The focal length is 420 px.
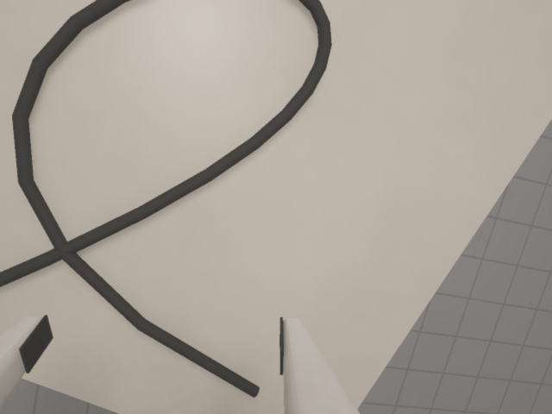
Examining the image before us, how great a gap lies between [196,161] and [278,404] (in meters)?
0.137

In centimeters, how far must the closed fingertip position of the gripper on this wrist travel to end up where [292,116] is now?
10.6

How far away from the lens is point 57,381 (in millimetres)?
199

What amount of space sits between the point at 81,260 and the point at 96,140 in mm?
53

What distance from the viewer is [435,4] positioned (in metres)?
0.194

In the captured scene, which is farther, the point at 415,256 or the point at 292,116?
the point at 415,256

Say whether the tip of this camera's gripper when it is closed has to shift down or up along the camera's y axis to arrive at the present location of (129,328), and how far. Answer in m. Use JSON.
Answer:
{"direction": "down", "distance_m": 0.021}

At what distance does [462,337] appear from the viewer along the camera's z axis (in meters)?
0.243

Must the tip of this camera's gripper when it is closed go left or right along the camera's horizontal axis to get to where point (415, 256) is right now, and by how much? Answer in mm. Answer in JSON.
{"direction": "right", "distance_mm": 107}

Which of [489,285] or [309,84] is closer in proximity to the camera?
[309,84]

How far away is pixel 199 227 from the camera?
0.641ft

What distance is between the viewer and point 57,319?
0.630 feet

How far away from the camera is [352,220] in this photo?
21.0 centimetres

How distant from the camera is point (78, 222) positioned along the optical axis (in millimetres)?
184

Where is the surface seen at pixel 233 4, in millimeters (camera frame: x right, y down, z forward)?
(-18, -85, 177)

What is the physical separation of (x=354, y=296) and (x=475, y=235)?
75 millimetres

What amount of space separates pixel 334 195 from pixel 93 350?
0.447ft

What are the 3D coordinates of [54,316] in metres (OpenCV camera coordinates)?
(-0.101, 0.050, 0.191)

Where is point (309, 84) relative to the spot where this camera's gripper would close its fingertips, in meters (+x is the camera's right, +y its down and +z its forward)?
(0.048, -0.090, 0.057)

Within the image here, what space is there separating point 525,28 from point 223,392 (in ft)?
0.775

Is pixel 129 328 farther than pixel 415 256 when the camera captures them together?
No

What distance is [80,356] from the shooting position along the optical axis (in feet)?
0.650

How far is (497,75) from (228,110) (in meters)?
0.134

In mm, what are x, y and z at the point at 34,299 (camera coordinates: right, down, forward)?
(-108, 41, 188)

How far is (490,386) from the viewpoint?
25.5cm
